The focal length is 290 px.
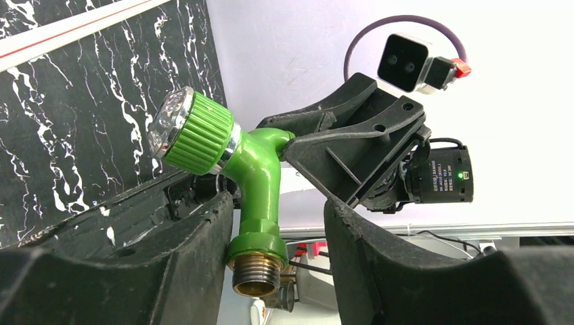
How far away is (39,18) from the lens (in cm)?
33.8

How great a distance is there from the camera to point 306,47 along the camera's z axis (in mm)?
756

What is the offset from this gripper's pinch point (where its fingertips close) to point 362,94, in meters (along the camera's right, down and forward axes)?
(0.069, -0.076, 0.092)

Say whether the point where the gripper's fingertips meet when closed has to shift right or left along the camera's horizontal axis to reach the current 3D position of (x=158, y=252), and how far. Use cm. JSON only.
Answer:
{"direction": "left", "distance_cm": 2.9}

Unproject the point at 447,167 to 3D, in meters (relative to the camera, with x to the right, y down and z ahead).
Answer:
(0.155, 0.002, 0.273)

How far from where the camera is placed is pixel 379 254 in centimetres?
7.3

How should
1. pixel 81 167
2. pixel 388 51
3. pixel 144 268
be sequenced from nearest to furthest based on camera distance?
1. pixel 144 268
2. pixel 388 51
3. pixel 81 167

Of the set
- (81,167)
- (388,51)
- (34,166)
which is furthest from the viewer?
(81,167)

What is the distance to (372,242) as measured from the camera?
83mm

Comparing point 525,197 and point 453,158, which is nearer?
point 453,158

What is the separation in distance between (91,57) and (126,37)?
0.290 feet

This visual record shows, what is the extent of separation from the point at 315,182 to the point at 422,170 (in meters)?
0.14

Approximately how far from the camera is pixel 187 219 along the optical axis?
10.5 cm

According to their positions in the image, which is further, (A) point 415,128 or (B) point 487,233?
(B) point 487,233

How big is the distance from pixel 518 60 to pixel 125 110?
830 mm

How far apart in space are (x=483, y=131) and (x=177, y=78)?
0.73 meters

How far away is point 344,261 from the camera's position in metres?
0.10

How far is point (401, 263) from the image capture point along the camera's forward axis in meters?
0.06

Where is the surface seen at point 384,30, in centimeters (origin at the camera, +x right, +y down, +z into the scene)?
(25.0, -32.7, 70.5)

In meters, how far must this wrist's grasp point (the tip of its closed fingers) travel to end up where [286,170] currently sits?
0.44

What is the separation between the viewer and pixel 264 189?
0.469 ft

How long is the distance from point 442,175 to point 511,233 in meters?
0.67

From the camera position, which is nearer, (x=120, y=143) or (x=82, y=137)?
(x=82, y=137)

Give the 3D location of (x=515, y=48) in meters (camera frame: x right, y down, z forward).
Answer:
(0.534, -0.267, 0.659)

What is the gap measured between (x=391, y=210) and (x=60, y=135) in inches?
15.96

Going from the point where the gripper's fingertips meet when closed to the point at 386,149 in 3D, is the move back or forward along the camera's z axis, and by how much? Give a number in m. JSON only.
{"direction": "forward", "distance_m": 0.072}

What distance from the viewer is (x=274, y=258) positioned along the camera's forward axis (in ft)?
0.41
